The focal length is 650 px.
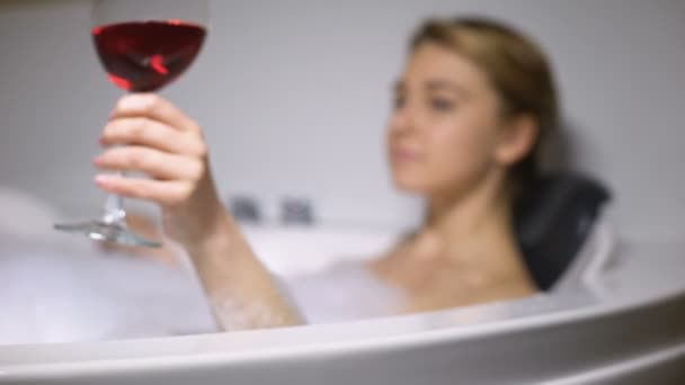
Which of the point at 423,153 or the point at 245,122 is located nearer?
the point at 245,122

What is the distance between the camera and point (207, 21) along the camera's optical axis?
523 millimetres

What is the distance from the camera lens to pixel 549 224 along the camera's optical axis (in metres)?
1.14

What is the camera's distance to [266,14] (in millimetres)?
689

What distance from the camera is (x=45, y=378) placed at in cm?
37

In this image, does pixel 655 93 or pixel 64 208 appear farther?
pixel 655 93

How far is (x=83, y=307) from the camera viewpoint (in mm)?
558

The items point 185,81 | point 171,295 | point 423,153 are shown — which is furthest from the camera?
point 423,153

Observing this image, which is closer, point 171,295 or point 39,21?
point 39,21

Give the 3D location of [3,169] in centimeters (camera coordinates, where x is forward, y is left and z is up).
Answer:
(53, 27, 2)

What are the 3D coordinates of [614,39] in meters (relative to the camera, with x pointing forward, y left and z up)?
(1.23, -0.52, 0.29)

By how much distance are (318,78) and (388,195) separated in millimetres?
454

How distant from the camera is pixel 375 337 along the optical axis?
44 cm

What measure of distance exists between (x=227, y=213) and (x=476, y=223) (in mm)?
714

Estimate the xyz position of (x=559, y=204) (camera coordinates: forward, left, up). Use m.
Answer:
(1.15, -0.38, -0.02)

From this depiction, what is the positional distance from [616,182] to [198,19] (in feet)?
3.48

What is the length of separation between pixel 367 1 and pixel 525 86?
0.32m

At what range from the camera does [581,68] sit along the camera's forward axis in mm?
1284

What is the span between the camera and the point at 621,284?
0.67 metres

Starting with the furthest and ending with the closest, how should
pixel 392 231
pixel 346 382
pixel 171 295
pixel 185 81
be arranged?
1. pixel 392 231
2. pixel 171 295
3. pixel 185 81
4. pixel 346 382

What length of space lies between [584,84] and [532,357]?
0.93m

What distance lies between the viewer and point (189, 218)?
55cm

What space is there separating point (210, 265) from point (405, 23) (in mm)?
911
